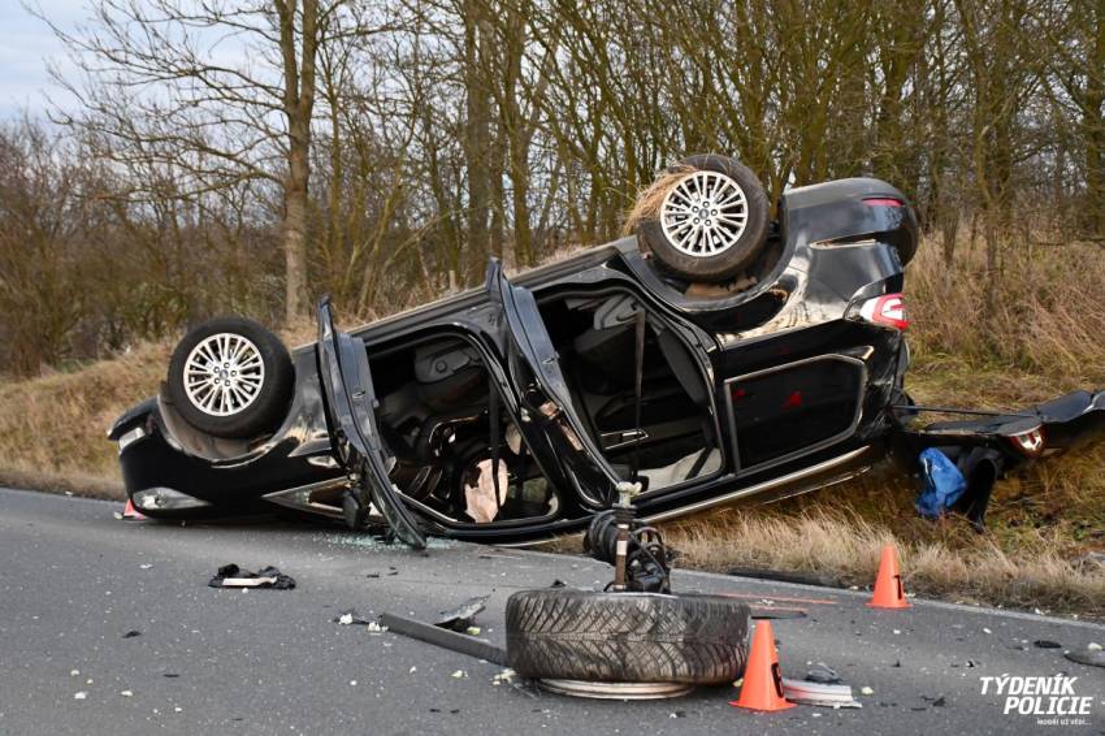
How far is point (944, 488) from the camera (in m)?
6.938
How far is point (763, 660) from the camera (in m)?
3.547
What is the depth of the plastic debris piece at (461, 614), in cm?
478.9
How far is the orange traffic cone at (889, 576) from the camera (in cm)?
511.7
